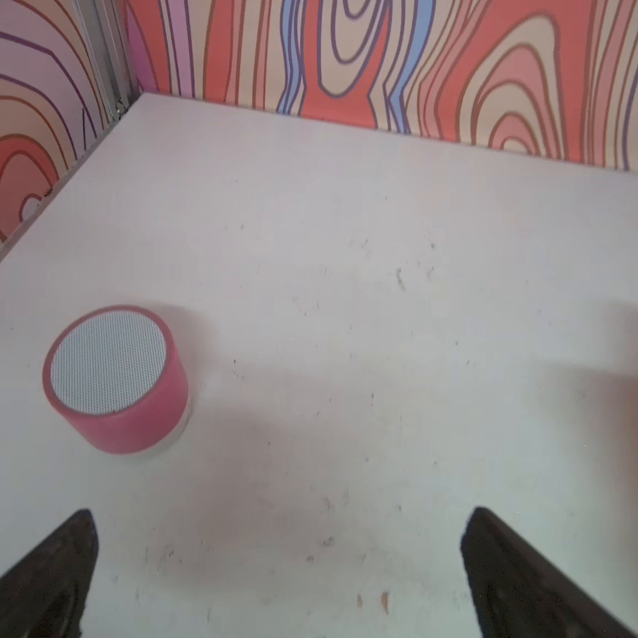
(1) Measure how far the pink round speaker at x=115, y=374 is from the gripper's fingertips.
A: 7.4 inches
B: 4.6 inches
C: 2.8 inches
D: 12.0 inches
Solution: B
